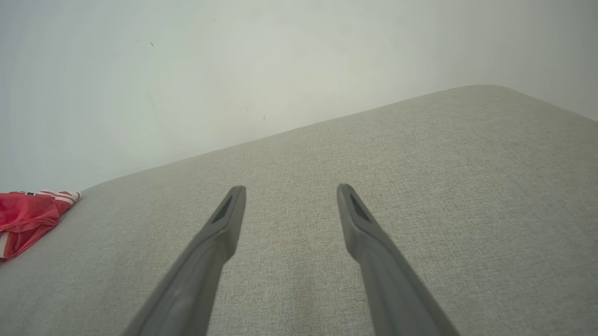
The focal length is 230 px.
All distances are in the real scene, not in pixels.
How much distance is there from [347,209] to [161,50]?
0.667m

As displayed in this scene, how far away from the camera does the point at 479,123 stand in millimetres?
297

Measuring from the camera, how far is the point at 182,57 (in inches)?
21.68

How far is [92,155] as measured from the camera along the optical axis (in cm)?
69.7

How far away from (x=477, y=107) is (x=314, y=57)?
365 millimetres

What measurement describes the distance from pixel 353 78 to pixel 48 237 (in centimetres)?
70.1

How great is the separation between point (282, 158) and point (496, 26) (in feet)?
1.921

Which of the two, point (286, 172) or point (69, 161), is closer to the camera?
point (286, 172)

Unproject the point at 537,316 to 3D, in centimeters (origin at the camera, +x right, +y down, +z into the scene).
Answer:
(14.8, 8.2, 13.4)

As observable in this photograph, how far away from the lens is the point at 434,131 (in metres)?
0.306

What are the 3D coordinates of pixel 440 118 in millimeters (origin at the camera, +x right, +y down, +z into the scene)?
(205, -100, 333)

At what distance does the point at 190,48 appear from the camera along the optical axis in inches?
21.23

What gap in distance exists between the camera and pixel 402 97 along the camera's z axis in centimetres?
58.6

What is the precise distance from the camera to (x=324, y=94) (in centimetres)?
59.1

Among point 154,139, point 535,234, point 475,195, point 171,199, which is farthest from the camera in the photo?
point 154,139

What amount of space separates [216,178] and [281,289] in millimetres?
236

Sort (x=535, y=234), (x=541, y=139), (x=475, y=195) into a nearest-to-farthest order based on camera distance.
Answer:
(x=535, y=234) < (x=475, y=195) < (x=541, y=139)

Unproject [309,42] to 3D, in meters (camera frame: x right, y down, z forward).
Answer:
(0.021, -0.336, 0.528)

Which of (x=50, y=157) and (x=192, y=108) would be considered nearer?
(x=192, y=108)

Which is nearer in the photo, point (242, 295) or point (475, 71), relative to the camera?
point (242, 295)

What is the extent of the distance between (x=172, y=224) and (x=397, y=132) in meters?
0.337

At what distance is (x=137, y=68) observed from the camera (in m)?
0.564

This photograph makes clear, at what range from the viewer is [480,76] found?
0.553 m
